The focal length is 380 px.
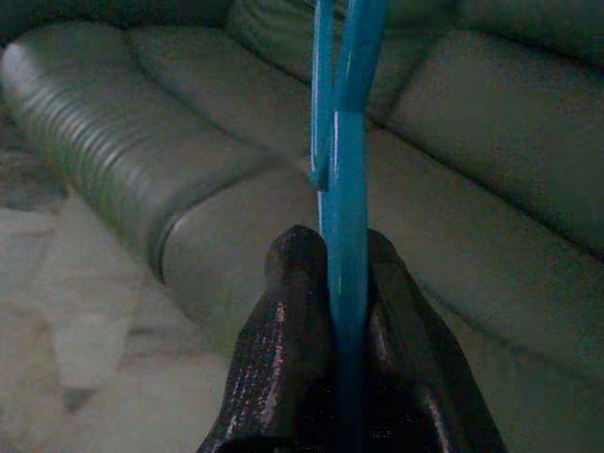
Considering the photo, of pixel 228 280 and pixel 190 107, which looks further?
pixel 190 107

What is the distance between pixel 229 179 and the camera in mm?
493

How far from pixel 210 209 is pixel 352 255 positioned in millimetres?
416

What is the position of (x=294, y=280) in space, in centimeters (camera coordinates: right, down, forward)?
(-0.1, 0.9, 6.8)

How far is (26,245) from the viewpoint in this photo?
0.83 meters

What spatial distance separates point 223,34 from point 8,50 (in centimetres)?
40.9

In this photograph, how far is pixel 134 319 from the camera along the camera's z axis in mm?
768

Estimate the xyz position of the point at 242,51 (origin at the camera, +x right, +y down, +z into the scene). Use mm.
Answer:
(-133, -389, 826)

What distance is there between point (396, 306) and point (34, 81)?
79.5 cm

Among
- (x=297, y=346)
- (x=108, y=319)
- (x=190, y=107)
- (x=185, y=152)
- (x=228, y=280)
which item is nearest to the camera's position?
(x=297, y=346)

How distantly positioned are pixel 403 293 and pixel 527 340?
44.1 centimetres

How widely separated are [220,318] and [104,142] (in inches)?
12.38

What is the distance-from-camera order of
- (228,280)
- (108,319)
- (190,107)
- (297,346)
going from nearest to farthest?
(297,346) < (228,280) < (190,107) < (108,319)

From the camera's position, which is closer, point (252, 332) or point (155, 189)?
point (252, 332)

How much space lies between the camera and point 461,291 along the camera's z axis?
1.484 ft

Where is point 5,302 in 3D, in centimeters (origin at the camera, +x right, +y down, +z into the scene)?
(-59.3, 14.4, 75.6)

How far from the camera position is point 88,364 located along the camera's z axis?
701 mm

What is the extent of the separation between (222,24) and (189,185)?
1.956 feet

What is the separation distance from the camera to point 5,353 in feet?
2.28

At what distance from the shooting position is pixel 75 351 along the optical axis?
0.71m

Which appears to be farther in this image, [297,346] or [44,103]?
[44,103]

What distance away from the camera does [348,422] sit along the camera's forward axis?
6.3 centimetres

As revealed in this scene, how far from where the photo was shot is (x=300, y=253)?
7.5 centimetres
